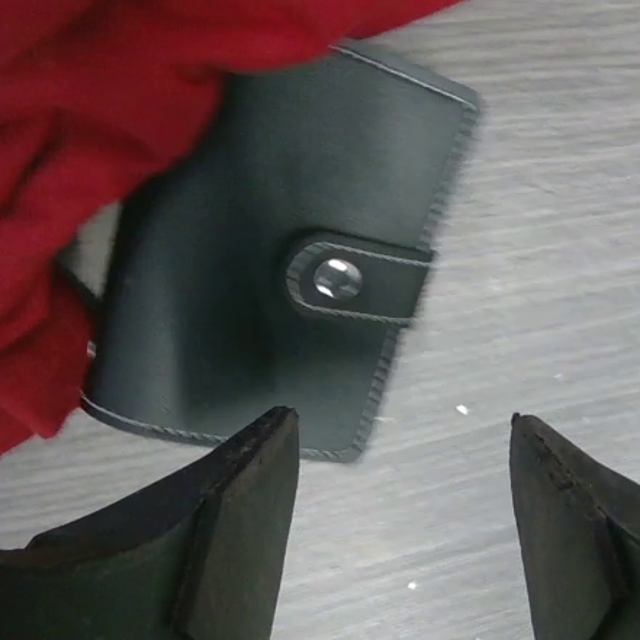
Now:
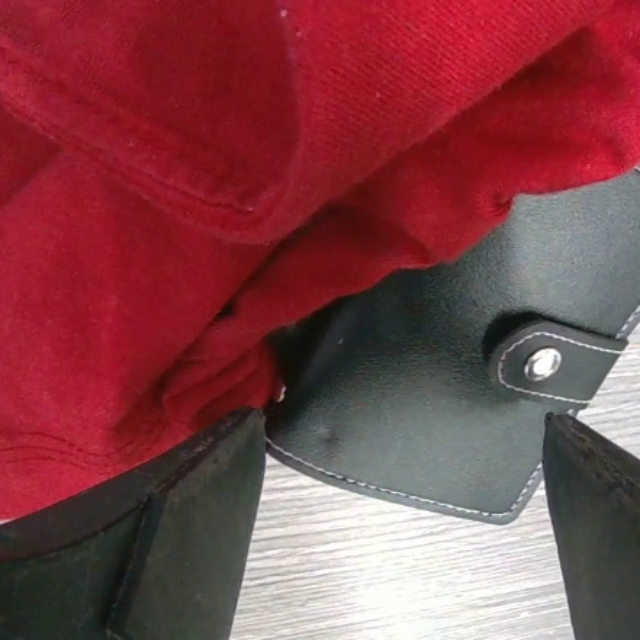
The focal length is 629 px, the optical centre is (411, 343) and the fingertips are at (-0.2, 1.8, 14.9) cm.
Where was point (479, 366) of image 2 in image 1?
[274, 288]
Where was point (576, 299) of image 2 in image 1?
[356, 207]
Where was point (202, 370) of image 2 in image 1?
out of view
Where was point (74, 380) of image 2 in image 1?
out of view
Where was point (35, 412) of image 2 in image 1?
out of view
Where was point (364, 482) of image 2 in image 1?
[204, 435]
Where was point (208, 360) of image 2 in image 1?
out of view
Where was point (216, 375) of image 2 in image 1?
[1, 320]
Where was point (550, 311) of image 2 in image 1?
[331, 221]
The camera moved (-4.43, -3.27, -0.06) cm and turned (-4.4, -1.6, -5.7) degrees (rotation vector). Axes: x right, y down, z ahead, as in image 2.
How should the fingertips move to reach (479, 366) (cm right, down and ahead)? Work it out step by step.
Same point in image 1: (274, 288)
Lens distortion: small
Corrected for the turn = (274, 288) rotated by (4.4, 1.6, 5.7) degrees = (299, 227)
Parallax in x = 299 - 479 = -180 px
Pixels from centre = 299 - 411 = -112 px
Depth = (focal length * move right - pixels from centre * move ahead) / parallax = (629 * (-4.43) - (-112) * (-0.06)) / (-180) = (-2786.47 - 6.72) / (-180) = -2793.19 / (-180) = 15.5 cm
Right of the camera = (x - centre x) * depth / focal length = (479 - 411) * 15.5 / 629 = 1.7 cm
Down from the camera = (y - centre y) * depth / focal length = (366 - 343) * 15.5 / 629 = 0.6 cm
From the fingertips = (right, down, depth) - fingertips = (1.7, 0.6, 15.5) - (-0.2, 1.8, 14.9) = (1.9, -1.2, 0.6) cm
If I closed now, would that point be between the fingertips? maybe
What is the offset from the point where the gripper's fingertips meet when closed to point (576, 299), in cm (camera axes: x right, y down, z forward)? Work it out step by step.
Same point in image 1: (356, 207)
Lens distortion: small
Corrected for the turn = (356, 207) rotated by (4.4, 1.6, 5.7) degrees = (389, 152)
Parallax in x = 389 - 576 = -187 px
Pixels from centre = 389 - 411 = -22 px
Depth = (focal length * move right - pixels from centre * move ahead) / parallax = (629 * (-4.43) - (-22) * (-0.06)) / (-187) = (-2786.47 - 1.32) / (-187) = -2787.79 / (-187) = 14.9 cm
Right of the camera = (x - centre x) * depth / focal length = (576 - 411) * 14.9 / 629 = 3.9 cm
Down from the camera = (y - centre y) * depth / focal length = (299 - 343) * 14.9 / 629 = -1.0 cm
From the fingertips = (right, down, depth) - fingertips = (3.9, -1.0, 14.9) - (-0.2, 1.8, 14.9) = (4.1, -2.8, 0.0) cm
If I closed now, would that point be between the fingertips? no
